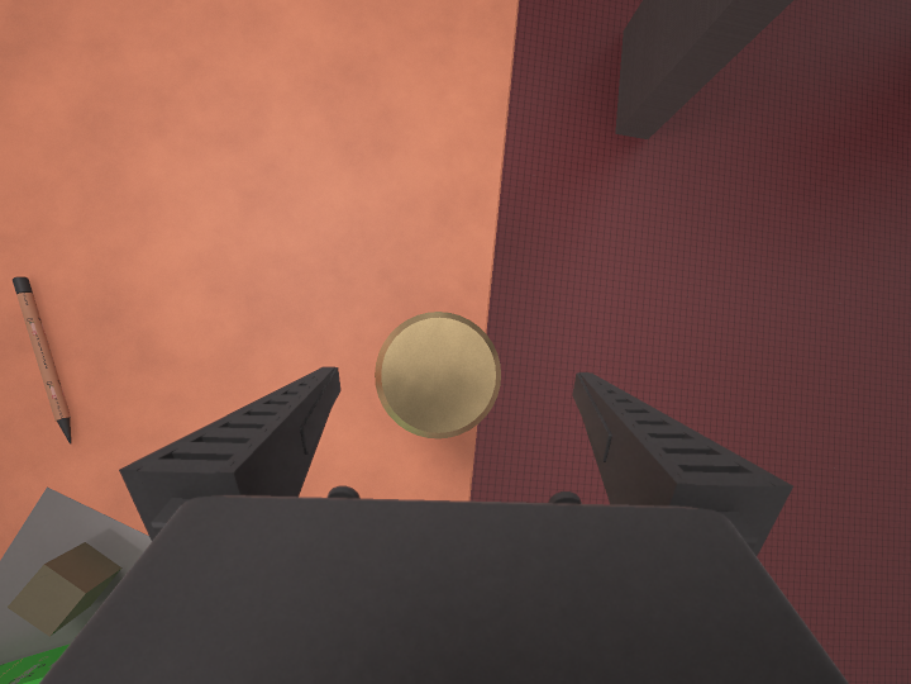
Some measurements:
Can you confirm the jaws are lined up with the can near column 438, row 375 to within 27 millimetres? Answer yes or no.
no
sideways offset the pen near column 43, row 354 vs gripper
Reply in plain English.
With respect to the gripper tips, the lateral displacement of the pen near column 43, row 354 is 312 millimetres to the left.
What's the planar correction from the current tool axis to the cube near column 65, row 588? Reply in plain English.
Aiming the tool tip at the cube near column 65, row 588 without moving forward requires 264 millimetres to the left and 201 millimetres down.
What forward distance along the approach axis separates the fingertips from the cube near column 65, row 588? Reply in plain English.
The along-axis distance from the fingertips to the cube near column 65, row 588 works out to 60 millimetres.
offset fingertips→the point at column 401, row 90, gripper frame, all three axes
Reply in plain English.
Relative to the jaws and in their own frame, the point at column 401, row 90 is 52 millimetres to the left, 113 millimetres up and 304 millimetres forward.
Still short of the pen near column 43, row 354 after the jaws advance 300 millimetres straight ahead? Answer yes or no.
no
How much reach is still needed along the approach axis to get level with the can near column 438, row 375? Reply in plain English.
Depth-wise, along the approach, the can near column 438, row 375 lies in front of the fingers by 92 millimetres.
gap between jaw tips and the point at column 109, row 223? Reply in plain English.
The straight-line distance between the gripper tips and the point at column 109, row 223 is 353 millimetres.
